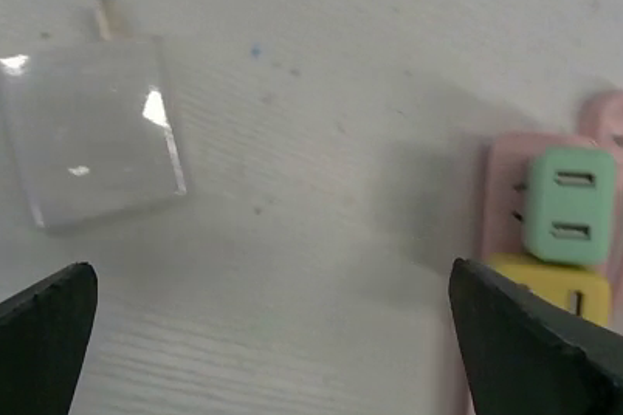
Based on the image, should the gripper go right or left to line up with the green charger @ (571, 180)? Format: JSON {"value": "right"}
Is the gap between the gripper fingertips and the yellow charger @ (578, 290) larger than 21 cm, measured in a straight line? Format: JSON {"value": false}
Which way in the image, up or down, should the robot move the yellow charger @ (578, 290) to put it at the green charger @ (571, 180)? Format: JSON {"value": "up"}
